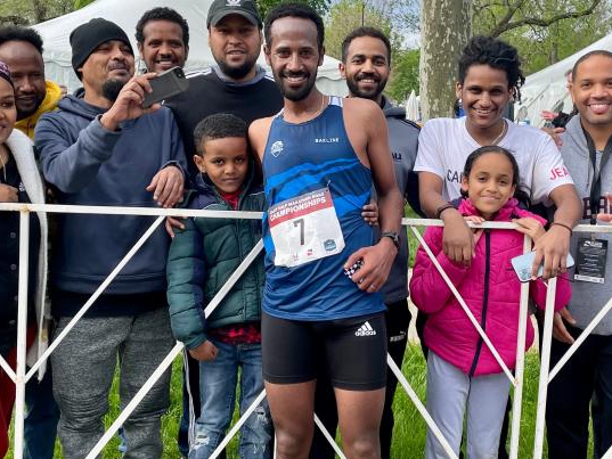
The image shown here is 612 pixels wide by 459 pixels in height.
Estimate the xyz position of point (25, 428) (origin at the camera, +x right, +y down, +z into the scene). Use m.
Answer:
(-1.22, 0.87, 3.35)

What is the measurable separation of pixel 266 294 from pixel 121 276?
1.97 feet

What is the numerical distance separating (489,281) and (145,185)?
1359 millimetres

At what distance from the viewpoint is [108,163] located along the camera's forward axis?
2.93 meters

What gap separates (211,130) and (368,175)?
1.93ft

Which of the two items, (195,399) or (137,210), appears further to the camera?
(195,399)

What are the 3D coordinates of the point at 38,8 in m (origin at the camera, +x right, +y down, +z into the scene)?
(-9.45, -7.79, 27.60)

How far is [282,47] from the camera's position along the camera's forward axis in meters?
2.58

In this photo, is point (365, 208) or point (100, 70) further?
point (100, 70)

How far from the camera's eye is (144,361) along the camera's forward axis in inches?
119

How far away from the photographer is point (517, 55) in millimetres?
3183

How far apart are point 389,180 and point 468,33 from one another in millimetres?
8215

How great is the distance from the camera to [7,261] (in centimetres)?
274

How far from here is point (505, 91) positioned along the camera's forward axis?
10.2 ft

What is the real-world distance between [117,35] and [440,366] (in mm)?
1846

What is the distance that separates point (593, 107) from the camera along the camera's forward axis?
306cm

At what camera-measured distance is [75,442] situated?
116 inches

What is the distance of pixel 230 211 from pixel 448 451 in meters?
1.20

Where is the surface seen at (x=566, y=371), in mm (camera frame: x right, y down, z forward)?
(1103, 602, 3218)

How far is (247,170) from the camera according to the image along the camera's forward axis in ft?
9.27
